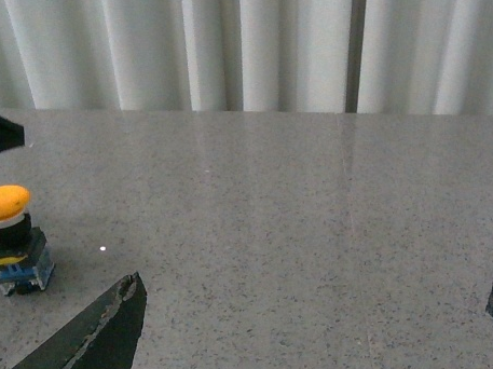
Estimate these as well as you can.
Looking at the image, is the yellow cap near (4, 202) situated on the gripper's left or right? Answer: Left.
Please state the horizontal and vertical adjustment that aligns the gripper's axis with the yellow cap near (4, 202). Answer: 0.191 m to the left / 0.086 m down.
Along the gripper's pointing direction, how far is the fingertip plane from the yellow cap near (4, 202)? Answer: 0.173 m.
